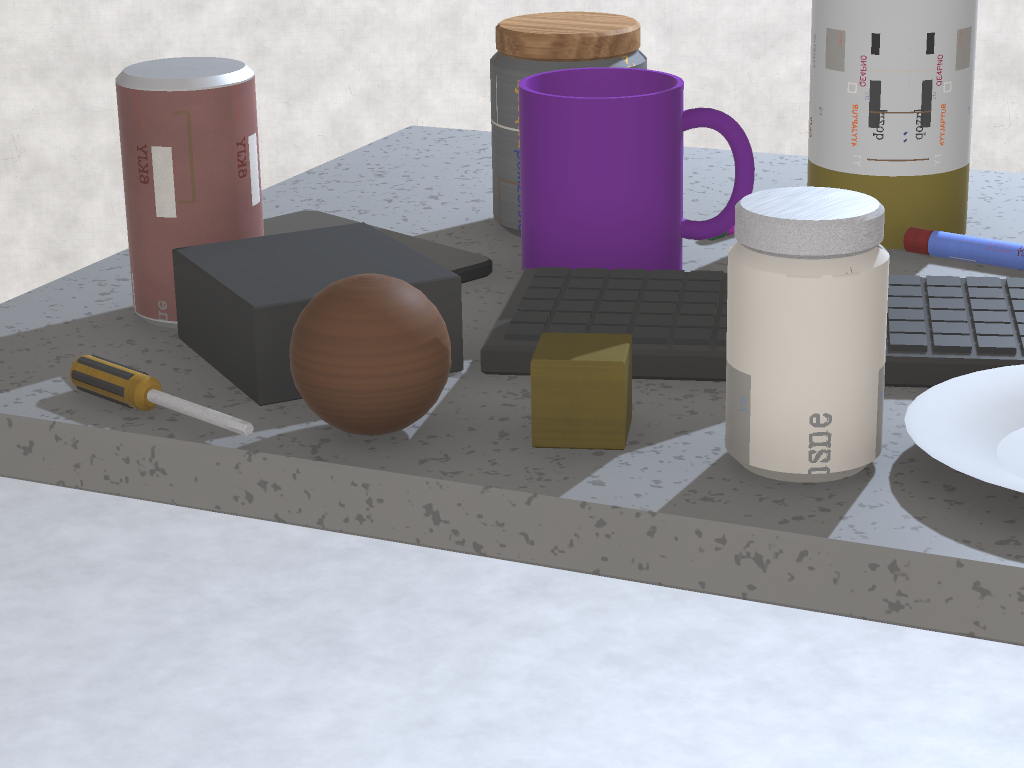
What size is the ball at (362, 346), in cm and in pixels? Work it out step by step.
True size ≈ 6.5 cm
Endpoints: (313, 297), (427, 411)
Apparent size = sqrt((427 - 313)^2 + (411 - 297)^2) = 161 px
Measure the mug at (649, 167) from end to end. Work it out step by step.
True size ≈ 11.8 cm
Endpoints: (520, 170), (754, 166)
Apparent size = sqrt((754 - 520)^2 + (170 - 166)^2) = 234 px
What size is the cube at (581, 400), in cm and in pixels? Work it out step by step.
True size ≈ 4.9 cm
Endpoints: (581, 333), (581, 448)
Apparent size = 448 - 333 = 115 px
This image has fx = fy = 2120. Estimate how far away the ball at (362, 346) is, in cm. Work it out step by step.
Depth = focal length * true size / apparent size = 2120 * 6.5 / 161 = 85.6 cm
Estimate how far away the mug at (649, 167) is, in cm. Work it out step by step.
Depth = focal length * true size / apparent size = 2120 * 11.8 / 234 = 106.9 cm
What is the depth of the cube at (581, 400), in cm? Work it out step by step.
Depth = focal length * true size / apparent size = 2120 * 4.9 / 115 = 90.3 cm
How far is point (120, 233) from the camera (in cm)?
359.3
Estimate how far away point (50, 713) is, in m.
2.261
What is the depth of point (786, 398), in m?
0.805
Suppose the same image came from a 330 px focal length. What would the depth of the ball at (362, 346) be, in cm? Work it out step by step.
Depth = focal length * true size / apparent size = 330 * 6.5 / 161 = 13.3 cm
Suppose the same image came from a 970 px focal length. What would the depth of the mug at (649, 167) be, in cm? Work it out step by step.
Depth = focal length * true size / apparent size = 970 * 11.8 / 234 = 48.9 cm
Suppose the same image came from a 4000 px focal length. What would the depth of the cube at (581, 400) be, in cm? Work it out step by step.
Depth = focal length * true size / apparent size = 4000 * 4.9 / 115 = 170.4 cm
